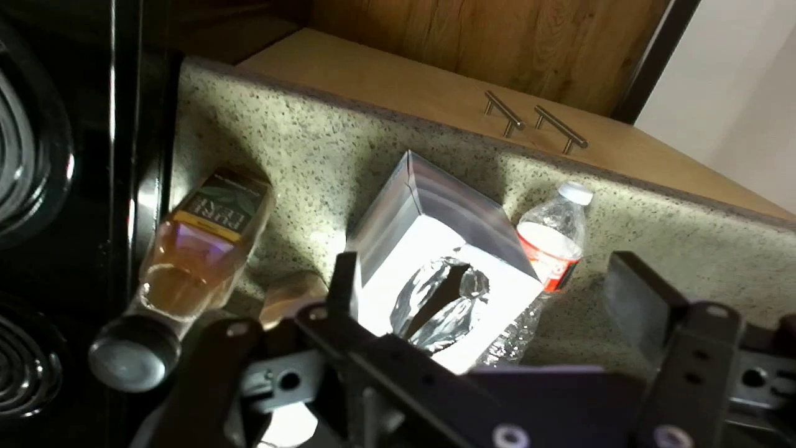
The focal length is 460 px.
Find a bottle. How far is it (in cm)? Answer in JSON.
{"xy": [208, 232], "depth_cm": 31.1}
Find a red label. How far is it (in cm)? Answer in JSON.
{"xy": [554, 268], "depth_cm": 40.5}
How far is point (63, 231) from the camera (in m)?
0.37
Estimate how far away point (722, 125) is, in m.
0.92
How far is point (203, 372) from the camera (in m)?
0.09
